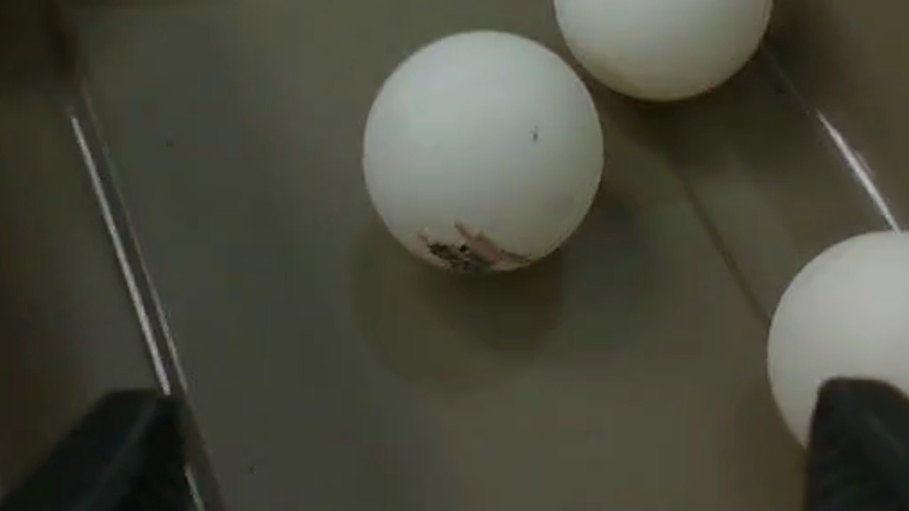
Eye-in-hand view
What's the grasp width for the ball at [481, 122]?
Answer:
About 4.0 centimeters.
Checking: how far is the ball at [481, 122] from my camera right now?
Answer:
Approximately 26.7 centimeters.
